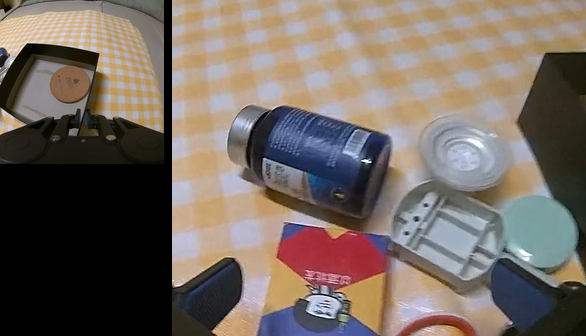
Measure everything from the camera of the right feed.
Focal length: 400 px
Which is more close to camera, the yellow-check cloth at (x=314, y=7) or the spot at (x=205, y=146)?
Going with the spot at (x=205, y=146).

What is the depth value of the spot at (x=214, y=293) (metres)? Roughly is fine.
Looks like 0.11 m.

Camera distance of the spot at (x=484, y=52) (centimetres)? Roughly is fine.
It's 34 cm away.

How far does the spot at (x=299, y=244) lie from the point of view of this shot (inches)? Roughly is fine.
Around 8 in.

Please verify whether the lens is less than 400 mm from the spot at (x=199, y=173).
Yes

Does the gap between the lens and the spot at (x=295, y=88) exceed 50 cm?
No

